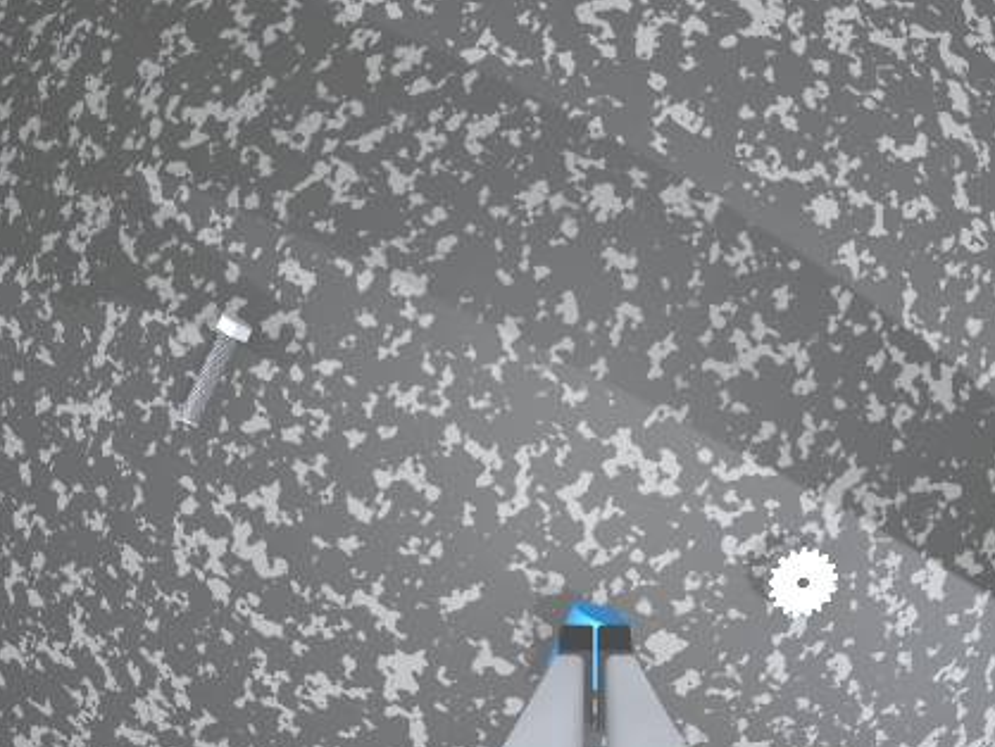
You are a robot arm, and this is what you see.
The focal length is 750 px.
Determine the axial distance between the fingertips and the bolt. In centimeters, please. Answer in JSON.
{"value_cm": 15.8}
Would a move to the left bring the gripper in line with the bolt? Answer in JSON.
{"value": true}
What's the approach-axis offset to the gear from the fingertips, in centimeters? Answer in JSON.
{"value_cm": 15.7}
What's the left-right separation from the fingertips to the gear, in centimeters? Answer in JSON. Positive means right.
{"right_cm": 9.0}
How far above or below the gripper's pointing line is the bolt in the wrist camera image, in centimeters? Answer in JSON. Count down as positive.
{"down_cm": -5.7}
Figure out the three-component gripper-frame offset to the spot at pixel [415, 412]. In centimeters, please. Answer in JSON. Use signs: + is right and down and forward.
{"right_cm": -8.0, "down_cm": -3.5, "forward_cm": 17.1}
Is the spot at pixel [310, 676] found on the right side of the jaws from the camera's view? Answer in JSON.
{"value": false}
